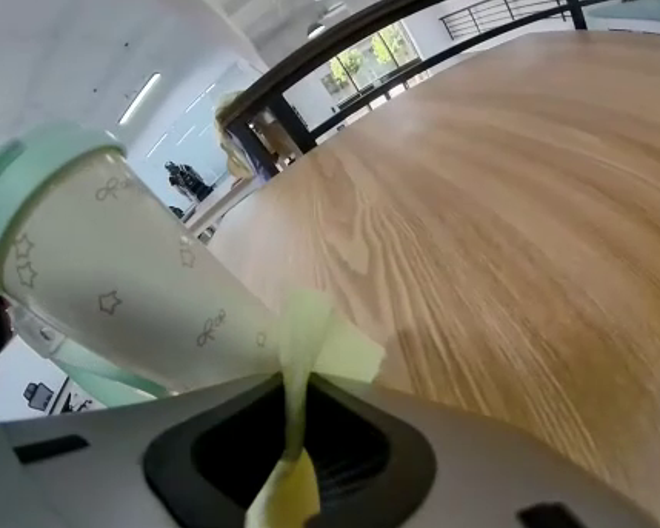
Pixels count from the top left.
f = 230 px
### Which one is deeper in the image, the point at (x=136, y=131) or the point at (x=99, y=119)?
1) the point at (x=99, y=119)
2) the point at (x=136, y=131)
2

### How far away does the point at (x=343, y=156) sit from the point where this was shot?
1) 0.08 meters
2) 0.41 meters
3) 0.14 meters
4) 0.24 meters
2

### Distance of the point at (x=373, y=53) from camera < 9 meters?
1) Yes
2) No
1

